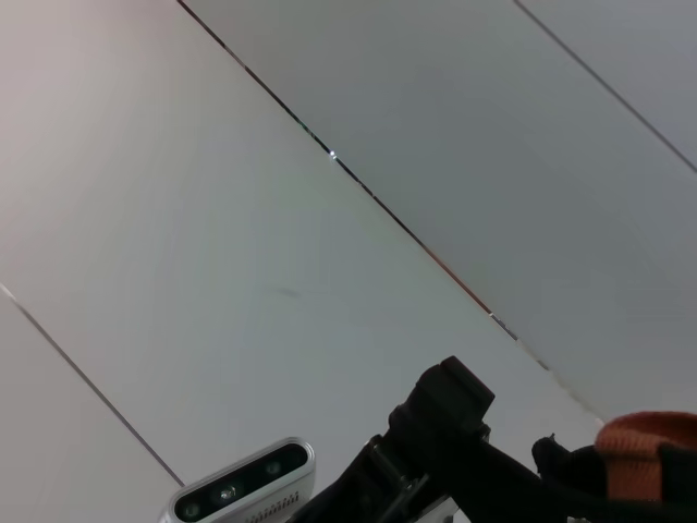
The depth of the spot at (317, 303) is 826 mm.
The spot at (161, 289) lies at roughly 801 mm from the camera.
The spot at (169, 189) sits 834 mm from the camera.
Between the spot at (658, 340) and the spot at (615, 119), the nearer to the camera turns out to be the spot at (615, 119).
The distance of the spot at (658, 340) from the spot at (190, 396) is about 527 mm.
